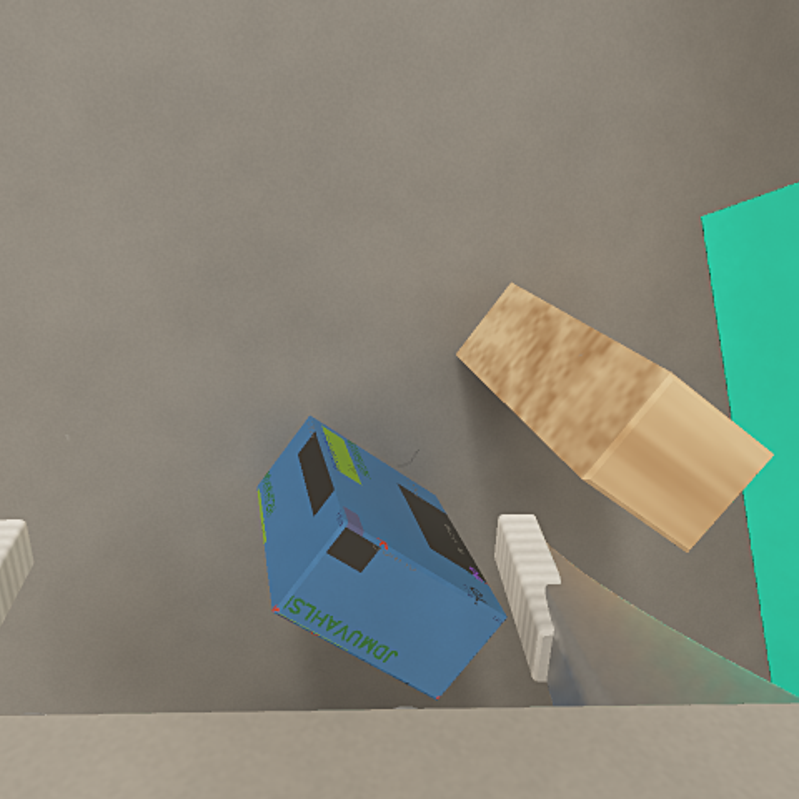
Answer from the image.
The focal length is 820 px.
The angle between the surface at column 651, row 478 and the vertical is 90°.
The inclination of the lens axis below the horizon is 67°.
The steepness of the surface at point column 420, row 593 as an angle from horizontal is 0°.
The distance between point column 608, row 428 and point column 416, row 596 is 5 centimetres.
